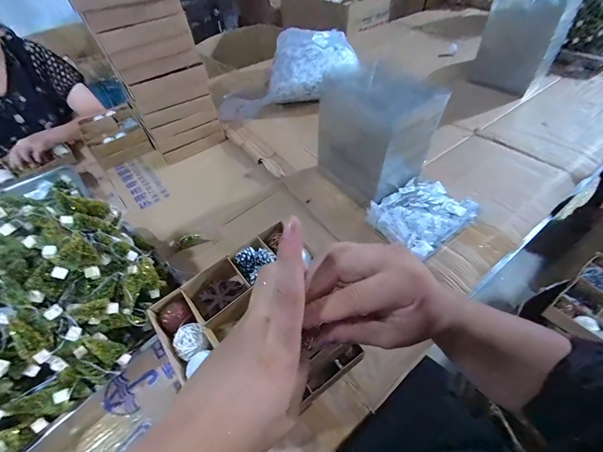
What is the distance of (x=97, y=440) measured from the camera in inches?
18.94

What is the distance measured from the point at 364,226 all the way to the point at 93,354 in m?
0.605

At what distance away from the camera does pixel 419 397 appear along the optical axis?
21.92 inches

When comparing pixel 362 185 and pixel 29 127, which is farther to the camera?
pixel 29 127

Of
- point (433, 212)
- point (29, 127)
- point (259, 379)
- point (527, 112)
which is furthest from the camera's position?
point (29, 127)

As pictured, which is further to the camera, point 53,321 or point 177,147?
point 177,147

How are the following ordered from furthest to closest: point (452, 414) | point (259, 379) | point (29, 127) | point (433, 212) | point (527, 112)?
point (29, 127), point (527, 112), point (433, 212), point (452, 414), point (259, 379)

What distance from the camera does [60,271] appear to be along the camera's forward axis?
463 millimetres

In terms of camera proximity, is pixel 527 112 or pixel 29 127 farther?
pixel 29 127

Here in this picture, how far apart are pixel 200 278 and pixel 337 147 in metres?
0.456

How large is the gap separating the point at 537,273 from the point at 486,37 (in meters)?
1.011

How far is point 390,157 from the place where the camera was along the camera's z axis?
0.668m

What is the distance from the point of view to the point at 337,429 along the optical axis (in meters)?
0.475

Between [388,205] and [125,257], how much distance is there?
549 mm

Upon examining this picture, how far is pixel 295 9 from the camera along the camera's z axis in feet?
5.440

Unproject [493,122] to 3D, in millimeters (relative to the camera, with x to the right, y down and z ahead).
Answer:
(595, -320, 917)

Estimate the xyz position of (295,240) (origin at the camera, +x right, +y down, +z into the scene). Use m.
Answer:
(-0.004, 0.009, 0.189)

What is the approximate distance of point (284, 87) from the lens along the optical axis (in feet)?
3.386

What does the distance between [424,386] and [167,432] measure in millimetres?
530

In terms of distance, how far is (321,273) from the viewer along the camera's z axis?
21.7 cm

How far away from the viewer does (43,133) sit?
3.001ft

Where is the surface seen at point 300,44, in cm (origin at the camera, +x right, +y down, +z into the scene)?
(-0.3, -60.9, 99.0)

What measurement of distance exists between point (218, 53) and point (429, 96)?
5.234 ft
